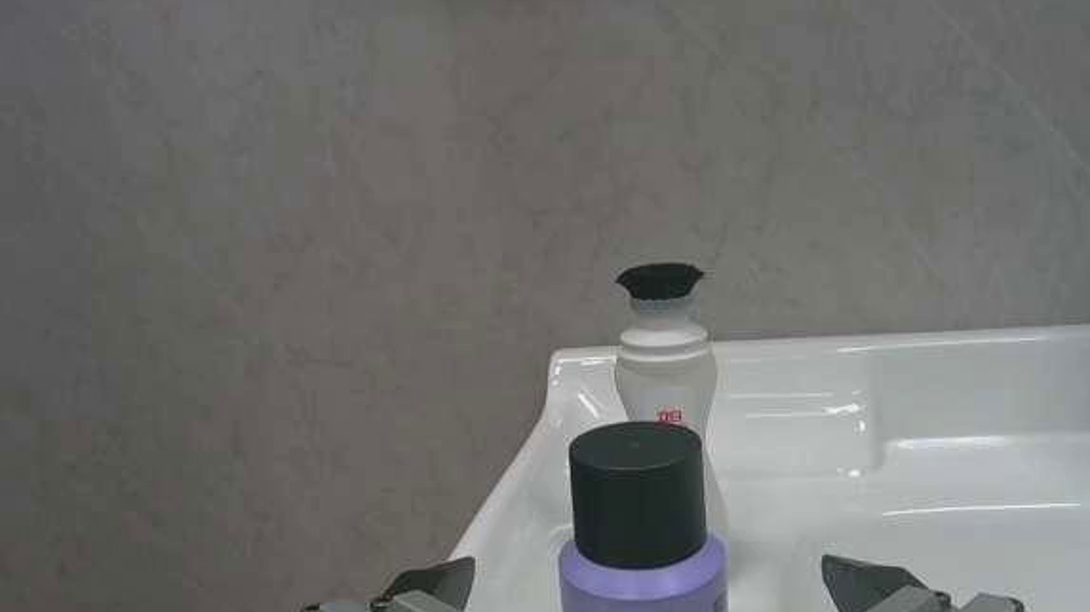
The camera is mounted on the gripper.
The direct distance between the dark cap located at <661, 282> and the black cap located at <640, 540> works out to 146 millimetres.
The width across the black cap located at <640, 540> works out to 30 millimetres.
The dark cap located at <661, 282> appears at a camera distance of 287 millimetres.
